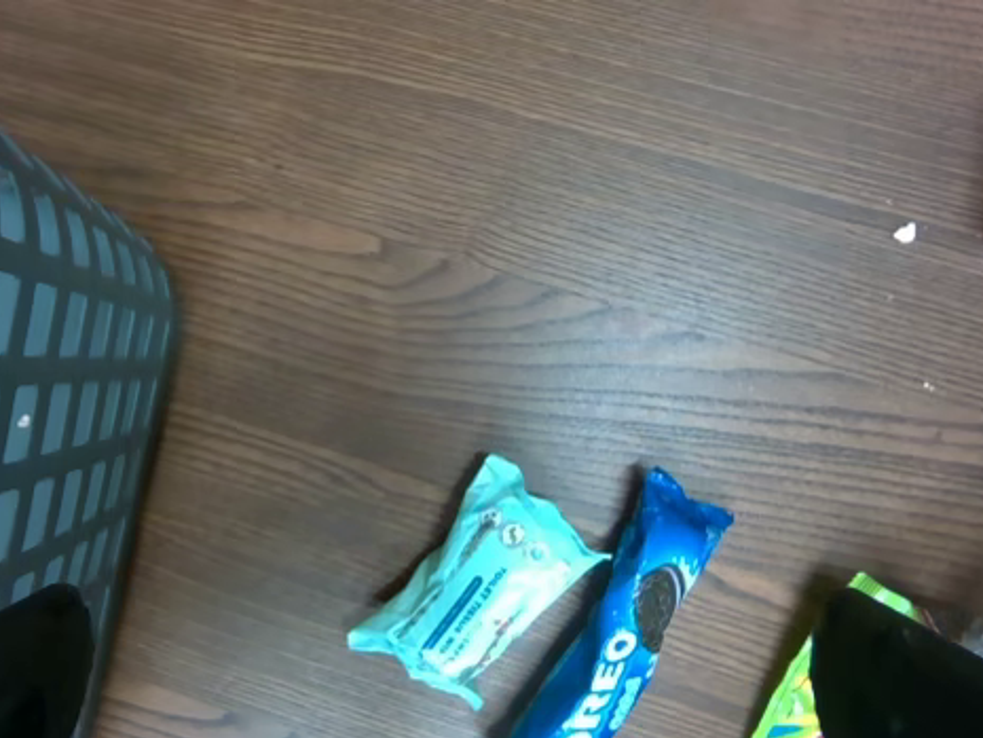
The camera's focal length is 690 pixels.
Prompt: gripper to the teal packet: go left or go right? Reply in plain English.
Response: The answer is right.

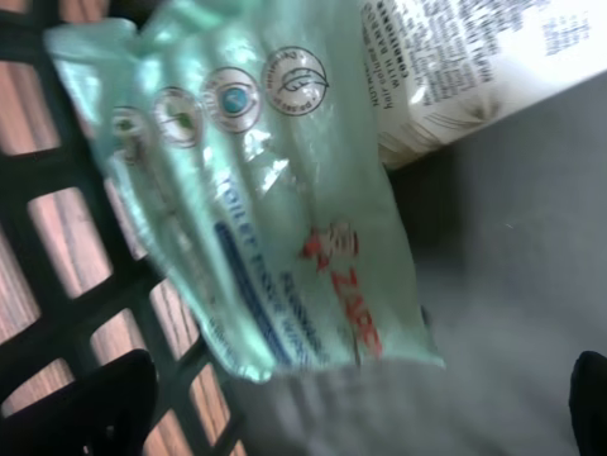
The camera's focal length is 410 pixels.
Prompt: gripper to the mint-green packet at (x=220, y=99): go left or go right? Reply in plain English.
Response: The answer is left.

